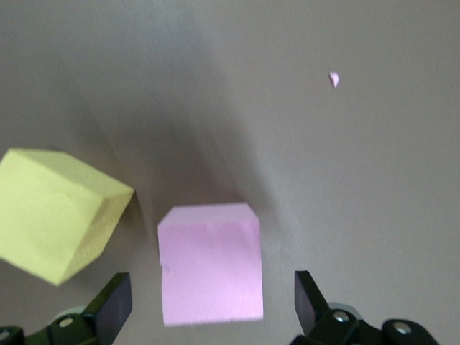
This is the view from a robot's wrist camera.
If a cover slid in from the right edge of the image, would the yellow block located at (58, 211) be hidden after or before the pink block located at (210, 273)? After
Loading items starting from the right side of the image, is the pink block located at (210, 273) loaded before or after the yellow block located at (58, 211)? Before
